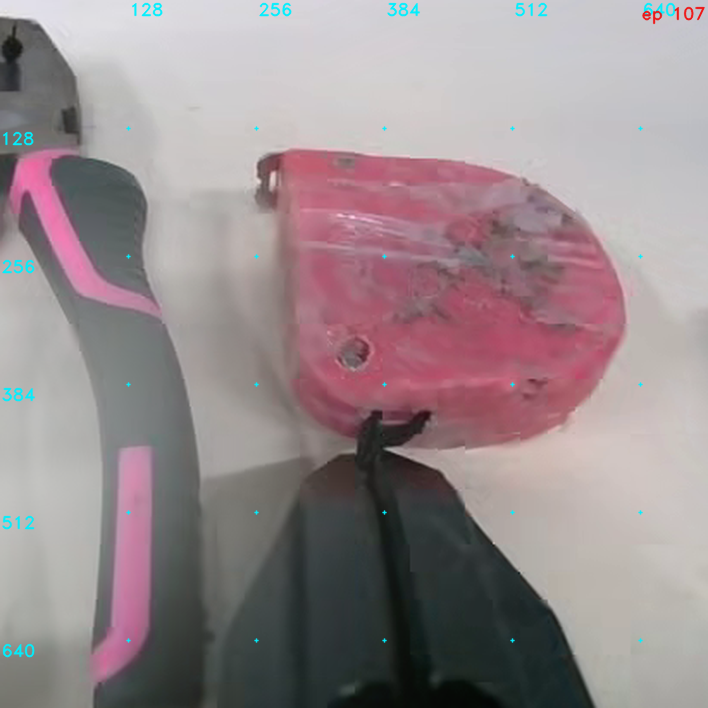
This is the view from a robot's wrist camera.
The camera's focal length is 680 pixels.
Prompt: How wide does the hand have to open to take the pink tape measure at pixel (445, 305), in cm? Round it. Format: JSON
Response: {"answer_cm": 5}

